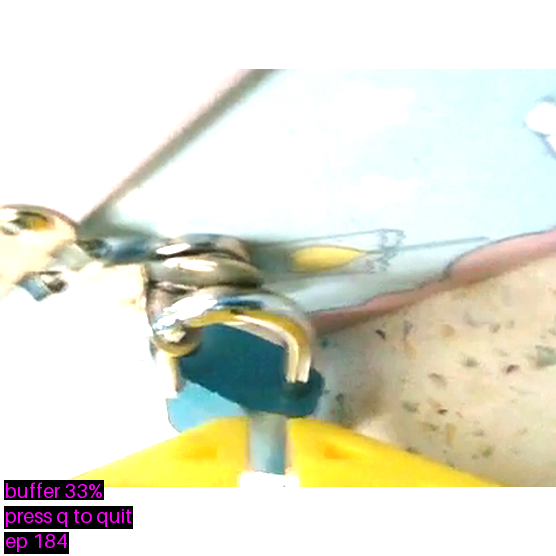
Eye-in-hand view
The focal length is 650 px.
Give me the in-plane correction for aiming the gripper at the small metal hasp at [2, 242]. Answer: left 27 mm; up 41 mm
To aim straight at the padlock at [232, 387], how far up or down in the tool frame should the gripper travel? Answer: up 8 mm
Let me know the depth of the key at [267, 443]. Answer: 95 mm
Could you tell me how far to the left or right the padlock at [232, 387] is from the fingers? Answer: left 5 mm
